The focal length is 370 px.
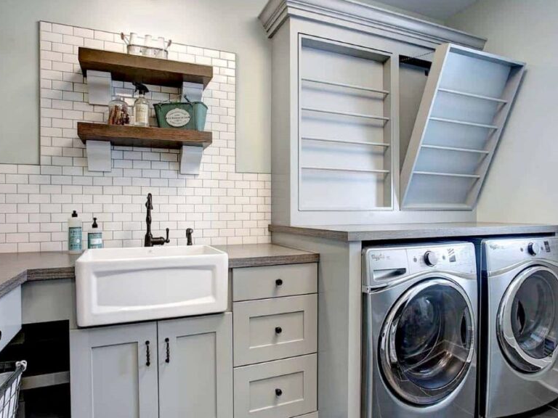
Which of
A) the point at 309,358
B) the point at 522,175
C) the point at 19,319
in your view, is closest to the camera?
the point at 19,319

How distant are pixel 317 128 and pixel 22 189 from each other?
1.76m

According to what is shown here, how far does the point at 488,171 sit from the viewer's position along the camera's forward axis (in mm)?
2803

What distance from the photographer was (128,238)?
7.18 feet

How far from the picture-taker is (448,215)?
2829mm

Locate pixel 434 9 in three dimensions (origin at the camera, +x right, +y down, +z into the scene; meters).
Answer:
(1.23, -1.59, 2.93)

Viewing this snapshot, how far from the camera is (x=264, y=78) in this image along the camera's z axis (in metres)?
2.53

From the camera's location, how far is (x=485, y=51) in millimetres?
2788

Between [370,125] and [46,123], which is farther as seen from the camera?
[370,125]

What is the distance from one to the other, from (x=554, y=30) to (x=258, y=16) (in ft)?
6.17

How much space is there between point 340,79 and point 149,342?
1991 mm

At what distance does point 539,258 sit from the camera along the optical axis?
211 centimetres

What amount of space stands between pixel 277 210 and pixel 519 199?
1665 mm

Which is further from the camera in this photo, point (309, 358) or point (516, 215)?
point (516, 215)

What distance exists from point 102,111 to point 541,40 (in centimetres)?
278

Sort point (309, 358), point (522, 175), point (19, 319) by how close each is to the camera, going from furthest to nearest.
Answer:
1. point (522, 175)
2. point (309, 358)
3. point (19, 319)

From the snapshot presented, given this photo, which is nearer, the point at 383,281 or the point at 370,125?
the point at 383,281

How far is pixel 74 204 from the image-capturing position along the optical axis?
2098mm

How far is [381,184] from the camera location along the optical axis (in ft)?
8.72

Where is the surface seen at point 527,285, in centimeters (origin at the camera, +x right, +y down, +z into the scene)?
(142, 44, 211)

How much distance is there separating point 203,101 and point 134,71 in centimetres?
46

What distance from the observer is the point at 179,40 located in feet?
7.55

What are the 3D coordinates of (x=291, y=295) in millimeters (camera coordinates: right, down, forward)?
(65, 446, 1903)
